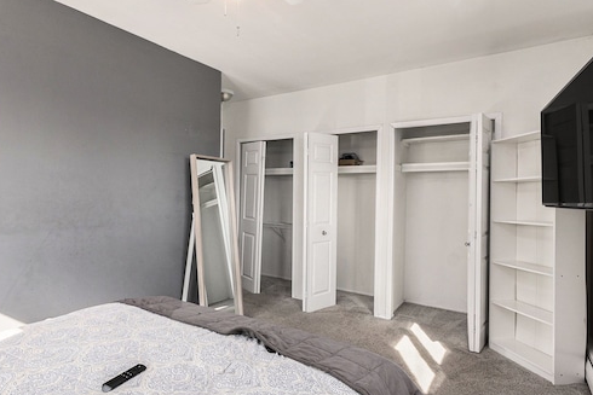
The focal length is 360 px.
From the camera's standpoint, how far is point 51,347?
153 centimetres

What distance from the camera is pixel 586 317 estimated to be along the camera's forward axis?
8.34ft

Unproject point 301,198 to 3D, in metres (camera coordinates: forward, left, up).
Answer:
(4.70, -0.07, -0.02)

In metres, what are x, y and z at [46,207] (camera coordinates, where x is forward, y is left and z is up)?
(2.52, 1.74, -0.07)

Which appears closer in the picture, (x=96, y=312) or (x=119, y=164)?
(x=96, y=312)

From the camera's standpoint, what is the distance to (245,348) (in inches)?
61.1

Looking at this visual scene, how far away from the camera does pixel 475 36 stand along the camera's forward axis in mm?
3062

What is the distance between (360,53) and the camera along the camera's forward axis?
3457 mm

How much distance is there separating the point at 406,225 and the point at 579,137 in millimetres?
2551

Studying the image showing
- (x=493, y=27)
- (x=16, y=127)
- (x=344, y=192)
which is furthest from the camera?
(x=344, y=192)

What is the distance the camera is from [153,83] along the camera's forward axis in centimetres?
327

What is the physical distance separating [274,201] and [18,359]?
424 cm

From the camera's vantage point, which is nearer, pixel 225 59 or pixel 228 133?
pixel 225 59

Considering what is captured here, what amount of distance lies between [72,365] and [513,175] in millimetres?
3362

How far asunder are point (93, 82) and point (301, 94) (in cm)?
249

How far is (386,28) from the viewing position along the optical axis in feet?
9.65

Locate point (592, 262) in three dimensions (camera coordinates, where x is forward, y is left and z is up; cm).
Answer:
(278, -224, -50)

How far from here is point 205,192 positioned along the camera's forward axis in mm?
3634

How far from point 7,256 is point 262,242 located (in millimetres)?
3243

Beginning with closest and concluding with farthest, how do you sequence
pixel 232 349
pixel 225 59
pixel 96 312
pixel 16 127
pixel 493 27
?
pixel 232 349 → pixel 96 312 → pixel 16 127 → pixel 493 27 → pixel 225 59

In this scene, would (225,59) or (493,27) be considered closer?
(493,27)

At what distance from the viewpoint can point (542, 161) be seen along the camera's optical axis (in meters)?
2.51

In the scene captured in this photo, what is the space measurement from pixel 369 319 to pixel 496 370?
129 centimetres
